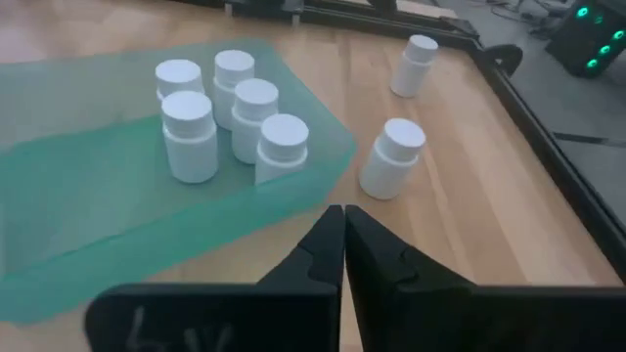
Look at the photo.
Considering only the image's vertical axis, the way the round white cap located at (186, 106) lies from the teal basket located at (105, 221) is up.
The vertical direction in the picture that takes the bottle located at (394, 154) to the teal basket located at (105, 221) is down.
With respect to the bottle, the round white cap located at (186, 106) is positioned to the left in the frame.
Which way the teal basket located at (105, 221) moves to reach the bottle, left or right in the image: right.
